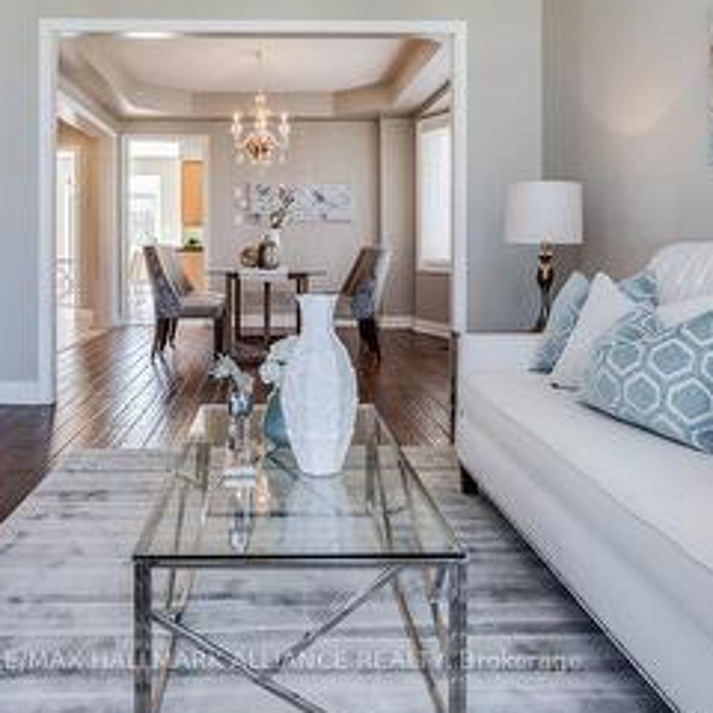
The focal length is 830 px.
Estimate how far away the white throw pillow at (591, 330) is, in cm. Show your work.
Opposite edges: (619, 284), (550, 383)
Actual size ≈ 39.5 cm
Apparent size = √((619 − 550)² + (383 − 284)²) = 121 px
Distance from the camera = focal length × actual size / apparent size = 830 × 39.5 / 121 = 271.0 cm
